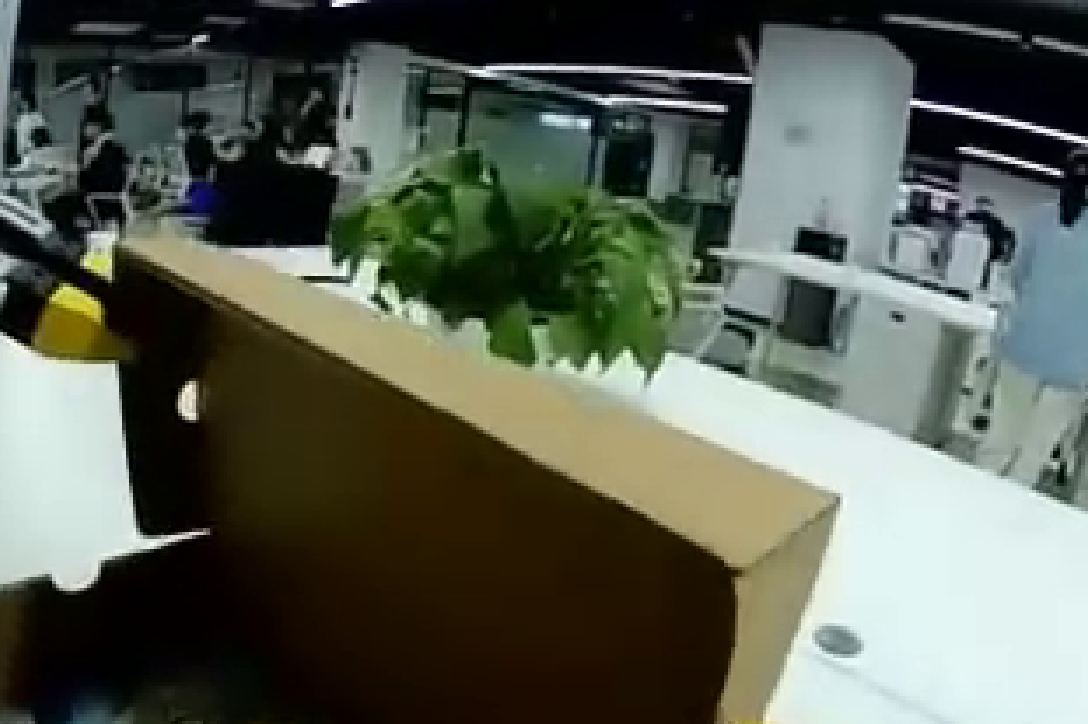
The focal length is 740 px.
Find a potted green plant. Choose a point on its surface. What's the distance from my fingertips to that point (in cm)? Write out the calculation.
Where the fingertips would meet: pixel (565, 714), depth ≈ 12.8 cm
Potted green plant: pixel (575, 278), depth ≈ 69.5 cm
Forward = object depth - fingertip depth = 69.5 - 12.8 = 56.7 cm
Right of the fingertips ≈ 5.6 cm
Down from the fingertips ≈ -18.5 cm
Straight-line distance = √(forward² + right² + down²) = √(56.7² + 5.6² + (-18.5)²) = 59.9 cm
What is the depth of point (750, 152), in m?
5.352
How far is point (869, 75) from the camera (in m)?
4.651
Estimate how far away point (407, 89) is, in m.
5.763
